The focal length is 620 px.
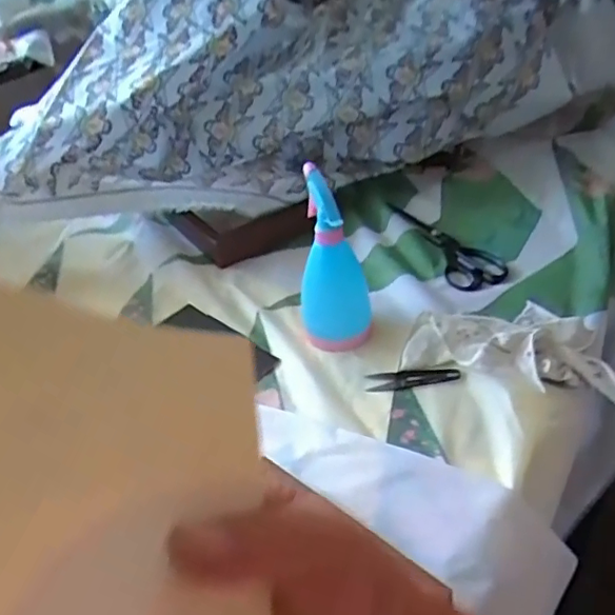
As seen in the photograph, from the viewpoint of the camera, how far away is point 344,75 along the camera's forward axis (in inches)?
34.76

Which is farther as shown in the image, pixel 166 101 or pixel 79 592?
pixel 166 101

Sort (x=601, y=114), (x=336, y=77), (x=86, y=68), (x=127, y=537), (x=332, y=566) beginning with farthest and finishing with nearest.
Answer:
(x=601, y=114) > (x=86, y=68) > (x=336, y=77) > (x=127, y=537) > (x=332, y=566)

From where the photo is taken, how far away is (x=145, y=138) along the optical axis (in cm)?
99.0

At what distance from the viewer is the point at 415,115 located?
3.016ft

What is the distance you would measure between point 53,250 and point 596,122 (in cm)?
100.1

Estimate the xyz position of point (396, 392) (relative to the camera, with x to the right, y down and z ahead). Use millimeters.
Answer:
(96, 91, 666)

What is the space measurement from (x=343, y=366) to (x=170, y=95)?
1.650ft

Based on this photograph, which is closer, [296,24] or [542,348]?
[542,348]

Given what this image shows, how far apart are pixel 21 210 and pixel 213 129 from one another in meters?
0.313

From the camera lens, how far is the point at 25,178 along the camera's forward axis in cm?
90.3

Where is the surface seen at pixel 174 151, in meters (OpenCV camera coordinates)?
(-0.214, -0.252, 0.998)

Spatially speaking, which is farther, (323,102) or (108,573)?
(323,102)

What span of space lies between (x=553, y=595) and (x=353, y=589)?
0.363 metres

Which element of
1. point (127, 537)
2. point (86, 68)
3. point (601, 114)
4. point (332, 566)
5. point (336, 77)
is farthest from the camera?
point (601, 114)

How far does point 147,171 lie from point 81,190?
11.4 cm

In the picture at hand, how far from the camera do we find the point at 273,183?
34.87 inches

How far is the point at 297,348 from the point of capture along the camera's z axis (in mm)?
730

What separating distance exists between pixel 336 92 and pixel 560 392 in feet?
1.693

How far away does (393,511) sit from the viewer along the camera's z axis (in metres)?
0.544

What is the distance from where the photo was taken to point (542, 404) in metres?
0.629

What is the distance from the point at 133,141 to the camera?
98.6 centimetres

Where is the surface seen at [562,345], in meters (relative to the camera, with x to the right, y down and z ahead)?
(0.273, 0.041, 0.663)
